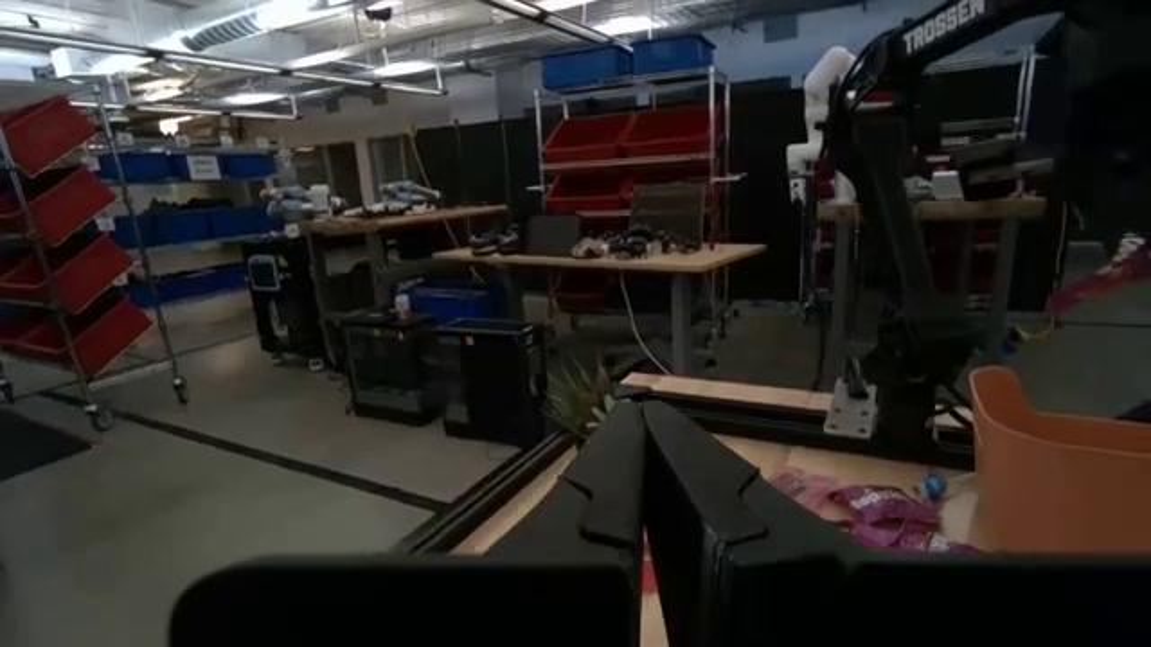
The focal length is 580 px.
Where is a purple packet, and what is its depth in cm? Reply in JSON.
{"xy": [882, 504], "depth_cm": 53.4}
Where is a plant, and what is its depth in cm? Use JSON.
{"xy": [581, 398], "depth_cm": 59.9}
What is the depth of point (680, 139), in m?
3.537
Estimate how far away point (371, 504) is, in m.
2.234
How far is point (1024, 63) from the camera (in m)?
3.045
